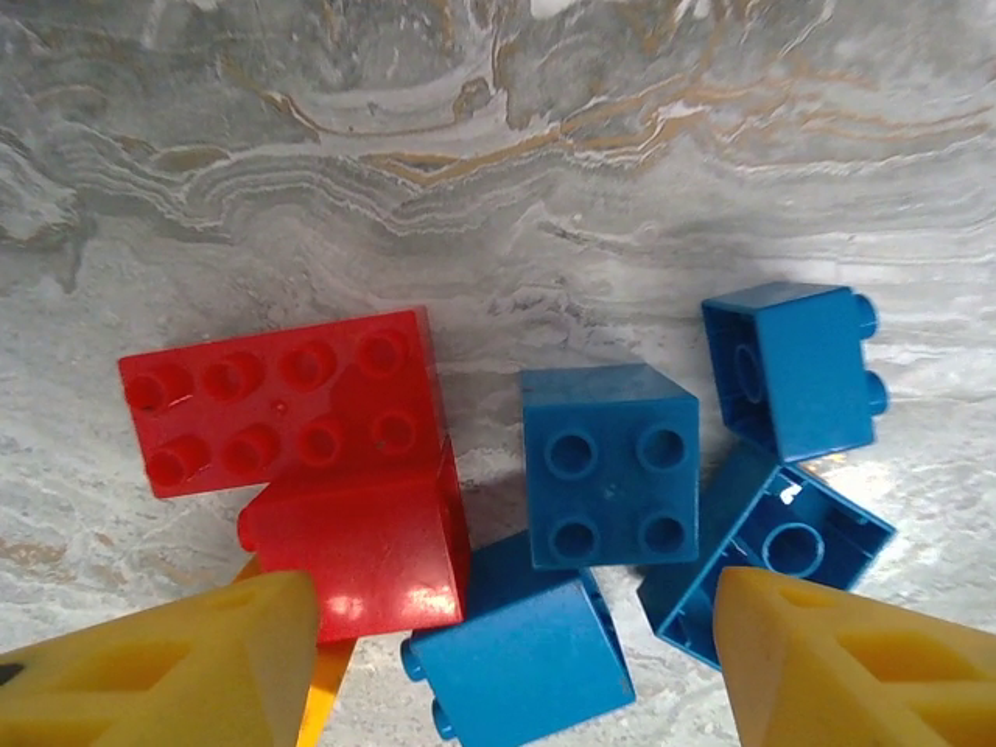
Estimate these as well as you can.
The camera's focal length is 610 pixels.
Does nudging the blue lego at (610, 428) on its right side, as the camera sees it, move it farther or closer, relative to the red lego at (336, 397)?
closer
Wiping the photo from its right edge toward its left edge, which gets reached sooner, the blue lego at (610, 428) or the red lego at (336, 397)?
the blue lego
